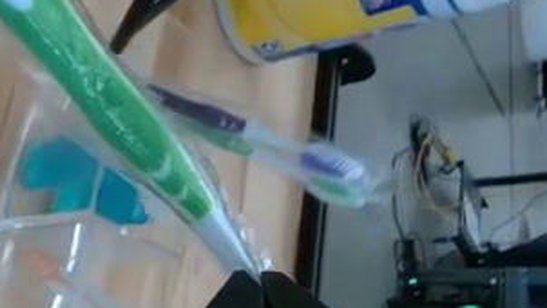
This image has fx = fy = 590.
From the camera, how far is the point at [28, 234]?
0.315 meters
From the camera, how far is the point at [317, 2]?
0.456 meters
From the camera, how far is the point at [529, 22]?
5.925 meters
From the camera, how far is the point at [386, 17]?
0.451 meters
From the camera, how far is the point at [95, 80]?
0.097 meters
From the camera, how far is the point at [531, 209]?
4.565 meters
